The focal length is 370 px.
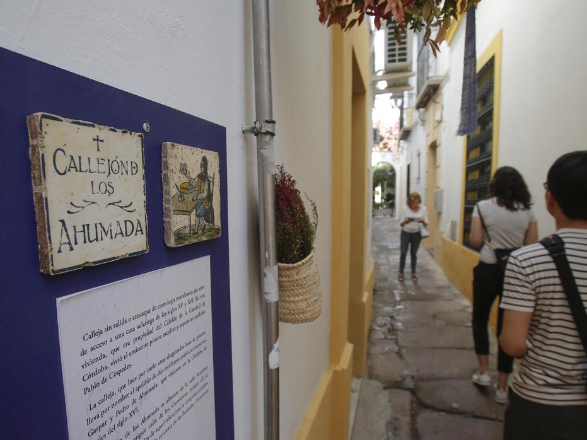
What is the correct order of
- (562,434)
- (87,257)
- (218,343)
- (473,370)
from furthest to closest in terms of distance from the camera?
(473,370), (562,434), (218,343), (87,257)

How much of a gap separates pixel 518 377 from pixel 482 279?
161 centimetres

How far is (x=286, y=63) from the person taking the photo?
63.4 inches

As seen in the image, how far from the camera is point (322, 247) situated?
7.71 feet

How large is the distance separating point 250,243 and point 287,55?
0.90 meters

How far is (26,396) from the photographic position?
0.50 meters

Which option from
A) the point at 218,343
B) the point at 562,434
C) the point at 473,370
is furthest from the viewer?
the point at 473,370

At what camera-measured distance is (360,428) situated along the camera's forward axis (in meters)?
3.06

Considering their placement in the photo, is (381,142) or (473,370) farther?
(381,142)

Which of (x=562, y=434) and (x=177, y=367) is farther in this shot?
(x=562, y=434)

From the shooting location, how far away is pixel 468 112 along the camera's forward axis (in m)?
4.11

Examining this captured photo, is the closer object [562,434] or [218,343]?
[218,343]

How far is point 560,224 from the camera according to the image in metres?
1.49

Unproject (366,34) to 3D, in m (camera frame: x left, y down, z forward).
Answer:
(-0.82, -2.11, 4.22)

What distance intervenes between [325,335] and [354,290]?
1.54 metres

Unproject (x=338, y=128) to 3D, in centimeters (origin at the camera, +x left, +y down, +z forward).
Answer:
(-33, -67, 272)

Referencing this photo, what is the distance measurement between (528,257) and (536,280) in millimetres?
90

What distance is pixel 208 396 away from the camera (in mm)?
950

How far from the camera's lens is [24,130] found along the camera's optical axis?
49 cm

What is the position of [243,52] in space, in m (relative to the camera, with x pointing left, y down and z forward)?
(0.16, -0.55, 1.21)

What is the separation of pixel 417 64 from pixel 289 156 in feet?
36.3

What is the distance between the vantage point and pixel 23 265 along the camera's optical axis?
49cm

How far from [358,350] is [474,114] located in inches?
111
